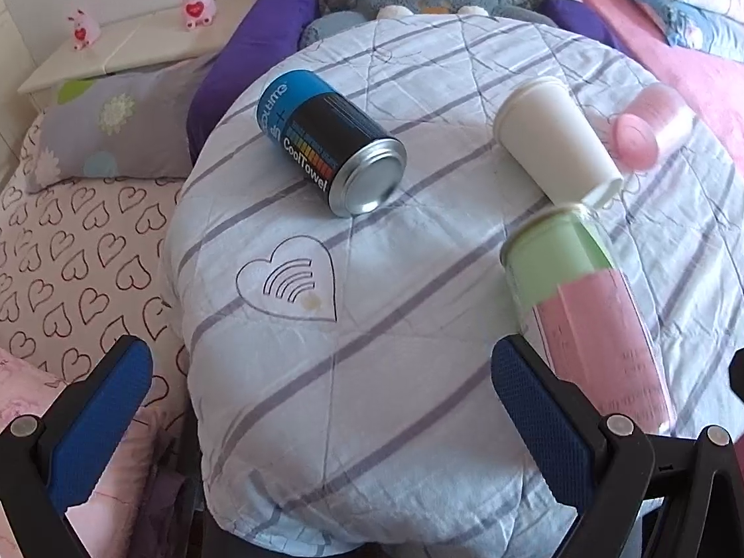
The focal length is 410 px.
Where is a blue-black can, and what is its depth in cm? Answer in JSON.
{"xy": [329, 142], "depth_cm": 25.6}
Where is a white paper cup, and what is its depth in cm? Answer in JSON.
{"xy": [554, 146], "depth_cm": 24.2}
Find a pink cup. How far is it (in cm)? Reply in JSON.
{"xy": [650, 133], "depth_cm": 24.0}
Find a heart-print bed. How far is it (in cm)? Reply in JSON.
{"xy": [63, 249], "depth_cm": 89.2}
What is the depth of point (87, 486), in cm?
6.6
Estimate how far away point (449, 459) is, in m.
0.178
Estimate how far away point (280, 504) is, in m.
0.221
